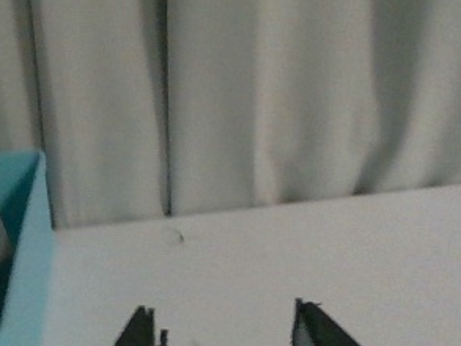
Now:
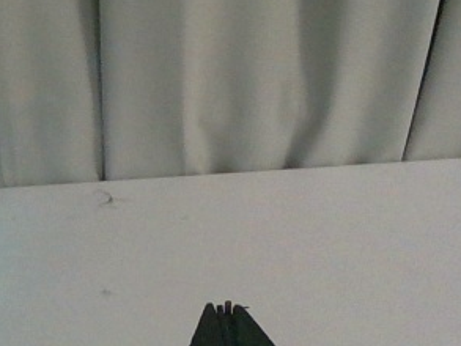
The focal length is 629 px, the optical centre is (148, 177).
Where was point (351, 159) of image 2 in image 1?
[425, 182]
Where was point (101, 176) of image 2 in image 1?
[167, 212]
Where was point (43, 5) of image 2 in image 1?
[109, 42]
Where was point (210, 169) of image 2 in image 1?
[279, 199]
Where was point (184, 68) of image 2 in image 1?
[256, 98]
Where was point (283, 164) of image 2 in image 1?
[354, 190]
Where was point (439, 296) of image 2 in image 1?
out of view
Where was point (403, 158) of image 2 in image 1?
out of view
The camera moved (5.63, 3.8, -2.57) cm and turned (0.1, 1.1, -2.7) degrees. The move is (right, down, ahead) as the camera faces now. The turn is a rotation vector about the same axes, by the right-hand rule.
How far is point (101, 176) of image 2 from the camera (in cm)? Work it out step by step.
Same point in image 1: (167, 212)
Lens distortion: small
With the camera's turn undone = (167, 212) rotated by (-0.1, -1.1, 2.7) degrees = (153, 214)
Disparity in x = 153 - 101 = 52 px
Pixels from centre = 153 - 148 = 5 px
Depth = (focal length * move right - pixels from centre * move ahead) / disparity = (629 * 5.63 - 5 * (-2.57)) / 52 = (3541.27 - (-12.85)) / 52 = 3554.12 / 52 = 68.3 cm
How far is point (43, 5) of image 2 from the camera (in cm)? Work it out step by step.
Same point in image 1: (109, 42)
Lens distortion: small
With the camera's turn undone = (109, 42) rotated by (-0.1, -1.1, 2.7) degrees = (103, 41)
Disparity in x = 103 - 43 = 60 px
Pixels from centre = 103 - 148 = -45 px
Depth = (focal length * move right - pixels from centre * move ahead) / disparity = (629 * 5.63 - (-45) * (-2.57)) / 60 = (3541.27 - 115.65) / 60 = 3425.62 / 60 = 57.1 cm
